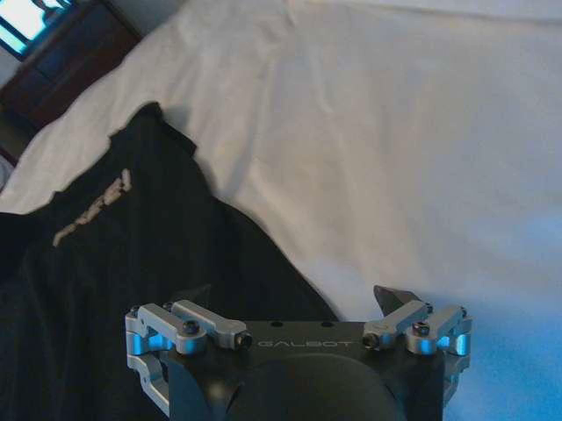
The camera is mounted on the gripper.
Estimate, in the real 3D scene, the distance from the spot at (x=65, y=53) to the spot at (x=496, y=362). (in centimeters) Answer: 321.2 centimeters
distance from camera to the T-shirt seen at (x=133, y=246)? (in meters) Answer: 0.407 meters
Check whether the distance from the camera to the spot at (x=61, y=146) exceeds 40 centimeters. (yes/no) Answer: Yes
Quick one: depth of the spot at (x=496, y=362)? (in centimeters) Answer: 19.0 centimeters
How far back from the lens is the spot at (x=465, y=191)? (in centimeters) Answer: 24.4 centimeters
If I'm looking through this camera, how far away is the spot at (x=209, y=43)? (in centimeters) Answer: 74.9 centimeters
